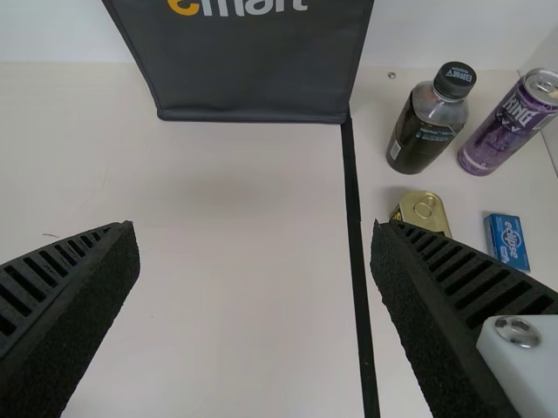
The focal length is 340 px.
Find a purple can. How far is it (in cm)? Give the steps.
Location: (510, 121)
Edges: (495, 108), (530, 138)
Size in pixels = sqrt((530 - 495)**2 + (138 - 108)**2) = 46 px
True size ~ 5.4 cm
Depth = focal length * true size / size in pixels = 340 * 5.4 / 46 = 39.9 cm
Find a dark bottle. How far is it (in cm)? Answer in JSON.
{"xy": [426, 126], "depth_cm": 40.5}
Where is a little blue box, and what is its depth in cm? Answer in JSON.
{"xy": [508, 242], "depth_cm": 44.2}
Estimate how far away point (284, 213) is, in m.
0.476
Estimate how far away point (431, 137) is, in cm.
41.6
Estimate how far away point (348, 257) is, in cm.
45.1
